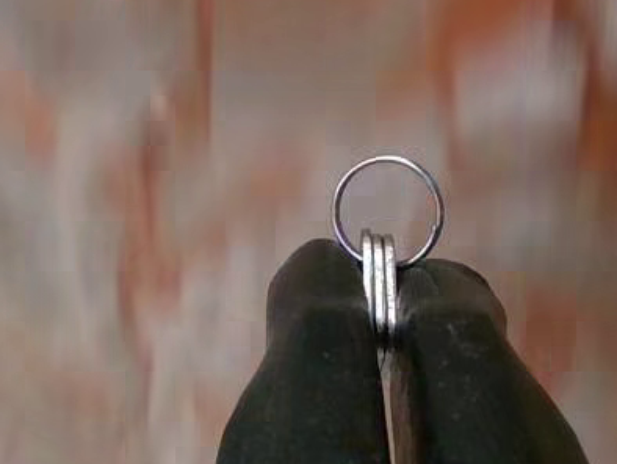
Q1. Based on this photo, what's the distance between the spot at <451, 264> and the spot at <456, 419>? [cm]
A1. Measured in 3D, the distance from the spot at <451, 264> to the spot at <456, 419> is 4.2 cm.

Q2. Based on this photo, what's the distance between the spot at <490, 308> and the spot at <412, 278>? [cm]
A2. Measured in 3D, the distance from the spot at <490, 308> to the spot at <412, 278> is 1.2 cm.

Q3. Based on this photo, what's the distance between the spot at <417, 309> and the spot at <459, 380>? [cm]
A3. Measured in 3D, the distance from the spot at <417, 309> to the spot at <459, 380> is 1.1 cm.

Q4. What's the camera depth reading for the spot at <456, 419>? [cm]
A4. The spot at <456, 419> appears at a camera distance of 5.9 cm.

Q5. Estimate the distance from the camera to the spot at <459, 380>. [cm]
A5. The camera is separated from the spot at <459, 380> by 6.2 cm.

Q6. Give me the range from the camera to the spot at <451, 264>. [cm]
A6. The camera is separated from the spot at <451, 264> by 9.8 cm.

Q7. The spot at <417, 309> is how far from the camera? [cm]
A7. The distance from the camera to the spot at <417, 309> is 7.1 cm.

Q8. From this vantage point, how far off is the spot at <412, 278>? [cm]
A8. Along the camera's viewing axis, the spot at <412, 278> is 8.6 cm out.

